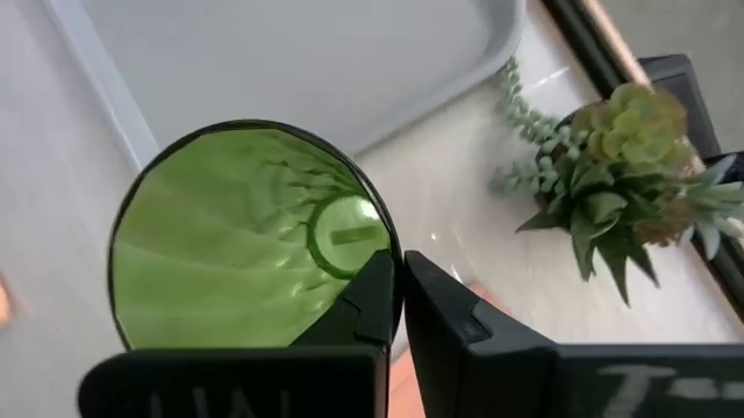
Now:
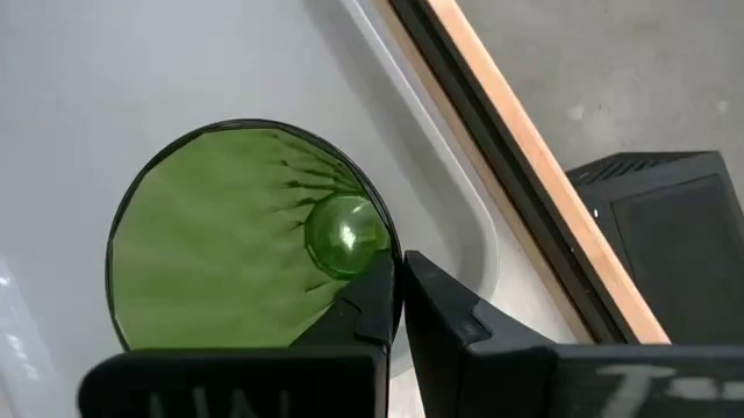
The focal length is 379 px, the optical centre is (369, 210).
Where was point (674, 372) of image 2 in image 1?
on the gripper
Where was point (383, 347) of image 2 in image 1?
on the gripper
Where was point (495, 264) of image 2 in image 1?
[523, 36]
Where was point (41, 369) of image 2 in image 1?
[134, 131]
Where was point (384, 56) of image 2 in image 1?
out of view
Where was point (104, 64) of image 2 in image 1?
out of view
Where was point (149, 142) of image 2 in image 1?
out of view
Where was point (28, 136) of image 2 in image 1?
out of view
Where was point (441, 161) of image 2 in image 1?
out of view
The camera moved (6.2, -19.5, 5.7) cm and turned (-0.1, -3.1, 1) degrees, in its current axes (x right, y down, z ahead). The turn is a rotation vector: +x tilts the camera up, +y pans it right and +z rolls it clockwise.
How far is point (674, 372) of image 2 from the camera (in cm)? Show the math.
In image 1: it moves with the camera, so can't triangulate
Depth by eye ~ 3.6 cm
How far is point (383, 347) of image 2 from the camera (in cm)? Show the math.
In image 1: it moves with the camera, so can't triangulate
Depth by eye ~ 5.9 cm
